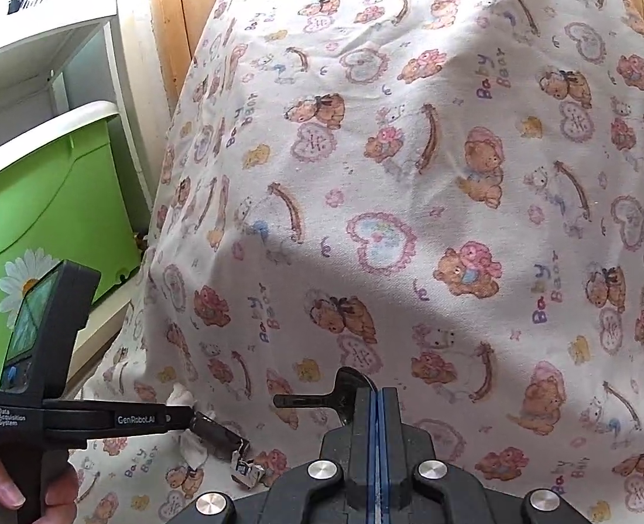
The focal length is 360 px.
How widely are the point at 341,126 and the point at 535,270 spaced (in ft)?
0.44

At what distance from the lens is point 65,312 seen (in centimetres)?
16.0

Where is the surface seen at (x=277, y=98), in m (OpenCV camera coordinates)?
(-0.031, -0.107, 0.218)

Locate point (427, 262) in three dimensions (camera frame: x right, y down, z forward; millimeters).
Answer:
(49, 0, 162)

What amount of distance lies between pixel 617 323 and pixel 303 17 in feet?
1.06

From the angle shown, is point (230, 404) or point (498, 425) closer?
point (498, 425)

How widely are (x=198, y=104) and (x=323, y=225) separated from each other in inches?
10.43

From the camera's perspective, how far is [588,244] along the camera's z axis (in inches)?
6.46

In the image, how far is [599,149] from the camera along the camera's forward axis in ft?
0.55

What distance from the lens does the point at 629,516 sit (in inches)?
4.53

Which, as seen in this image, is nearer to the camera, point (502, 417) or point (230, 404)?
point (502, 417)

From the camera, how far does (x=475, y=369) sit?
0.15 m

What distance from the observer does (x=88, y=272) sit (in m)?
0.18

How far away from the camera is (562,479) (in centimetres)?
15.6

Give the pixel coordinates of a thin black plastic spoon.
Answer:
(316, 399)

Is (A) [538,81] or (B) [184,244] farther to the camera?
(B) [184,244]

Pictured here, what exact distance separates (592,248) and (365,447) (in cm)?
17.5

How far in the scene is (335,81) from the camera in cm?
21.2
